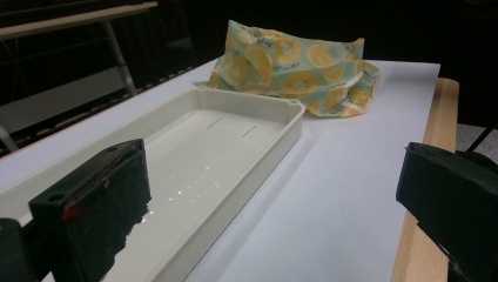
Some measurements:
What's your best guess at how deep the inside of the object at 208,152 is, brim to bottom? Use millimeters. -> 35mm
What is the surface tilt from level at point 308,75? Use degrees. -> 84 degrees
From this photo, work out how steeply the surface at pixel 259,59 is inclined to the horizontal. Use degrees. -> 83 degrees
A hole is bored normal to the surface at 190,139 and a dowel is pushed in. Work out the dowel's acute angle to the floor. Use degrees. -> 90 degrees
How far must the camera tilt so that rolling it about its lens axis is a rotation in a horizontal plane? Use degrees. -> 57 degrees
